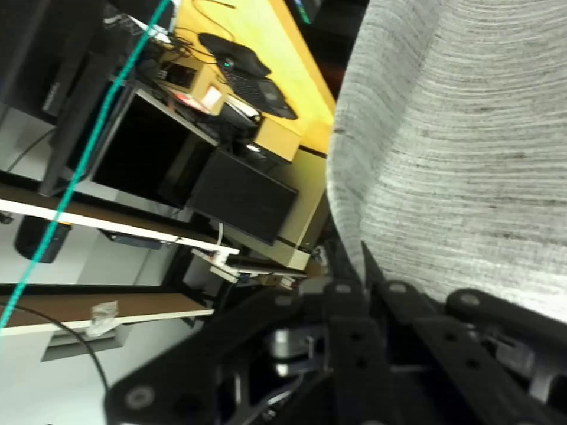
[request] Hey, how wide's the monitor?
[reply] 34 centimetres.
[request] Before I go further, how long is the monitor?
[reply] 57 centimetres.
